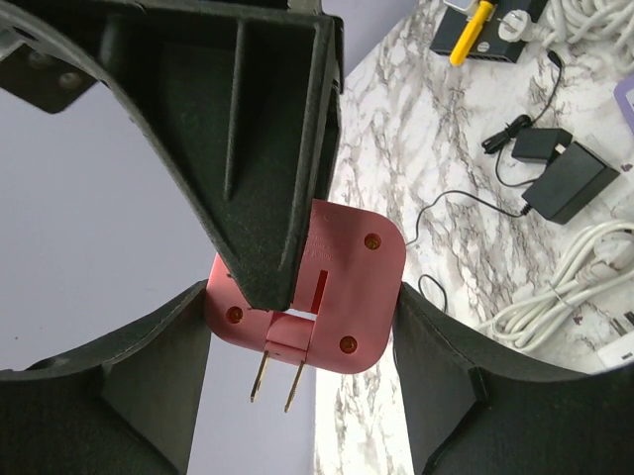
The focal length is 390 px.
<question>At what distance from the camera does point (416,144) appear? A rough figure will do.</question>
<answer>about 634 mm</answer>
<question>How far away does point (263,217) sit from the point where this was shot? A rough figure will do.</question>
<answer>about 107 mm</answer>
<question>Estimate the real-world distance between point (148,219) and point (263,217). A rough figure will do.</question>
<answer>about 643 mm</answer>
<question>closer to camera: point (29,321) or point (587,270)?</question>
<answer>point (587,270)</answer>
